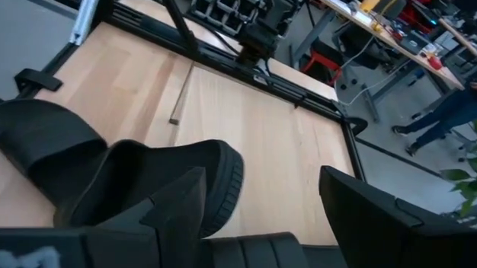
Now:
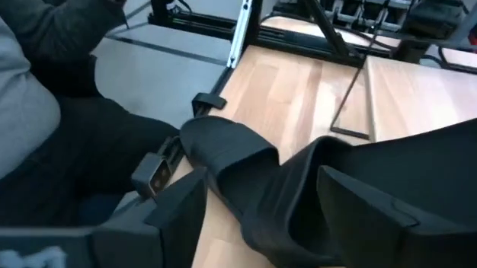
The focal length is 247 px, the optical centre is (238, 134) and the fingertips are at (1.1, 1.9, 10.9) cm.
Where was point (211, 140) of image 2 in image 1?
[29, 128]
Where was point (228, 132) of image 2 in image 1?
[54, 120]
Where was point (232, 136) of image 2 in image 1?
[55, 126]
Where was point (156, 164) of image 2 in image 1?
out of view
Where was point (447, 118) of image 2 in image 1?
[234, 129]
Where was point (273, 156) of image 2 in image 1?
[101, 147]
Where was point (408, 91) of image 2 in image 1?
[215, 104]
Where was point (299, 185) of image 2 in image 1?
[90, 183]
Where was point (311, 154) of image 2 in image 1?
[106, 156]
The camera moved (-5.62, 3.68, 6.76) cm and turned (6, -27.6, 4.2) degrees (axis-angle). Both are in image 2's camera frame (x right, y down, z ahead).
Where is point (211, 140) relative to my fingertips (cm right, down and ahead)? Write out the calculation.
Match in image 1: (29, 128)
Lens distortion: small, but the shift is too small to rely on once the turn is undone
Depth: about 33.2 cm
Right of the camera = (x - centre x) * depth / focal length = (211 - 238) * 33.2 / 247 = -3.6 cm
Down from the camera = (y - centre y) * depth / focal length = (140 - 134) * 33.2 / 247 = 0.8 cm
Offset = (right, down, depth) - fingertips = (-3.6, 0.8, 33.2) - (1.1, 1.9, 10.9) = (-4.7, -1.1, 22.3) cm
Between the fingers? no
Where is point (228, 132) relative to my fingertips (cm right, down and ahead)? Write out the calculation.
Match in image 1: (54, 120)
Lens distortion: small, but the shift is too small to rely on once the turn is undone
Depth: about 34.3 cm
Right of the camera = (x - centre x) * depth / focal length = (228 - 238) * 34.3 / 247 = -1.4 cm
Down from the camera = (y - centre y) * depth / focal length = (132 - 134) * 34.3 / 247 = -0.3 cm
Offset = (right, down, depth) - fingertips = (-1.4, -0.3, 34.3) - (1.1, 1.9, 10.9) = (-2.5, -2.2, 23.4) cm
Between the fingers? no
